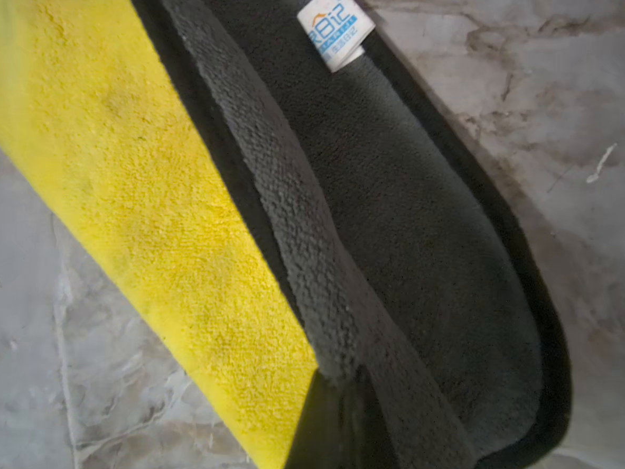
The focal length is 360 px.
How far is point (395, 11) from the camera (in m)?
0.15
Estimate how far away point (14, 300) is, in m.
0.19
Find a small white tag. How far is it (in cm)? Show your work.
Location: (337, 25)
Opposite edges: (311, 0), (359, 55)
Apparent span = sqrt((359 - 311)^2 + (55 - 0)^2) = 73 px
True span ≈ 3.0 cm
Depth = focal length * true span / apparent span = 360 * 3.0 / 73 = 14.8 cm
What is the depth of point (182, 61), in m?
0.11
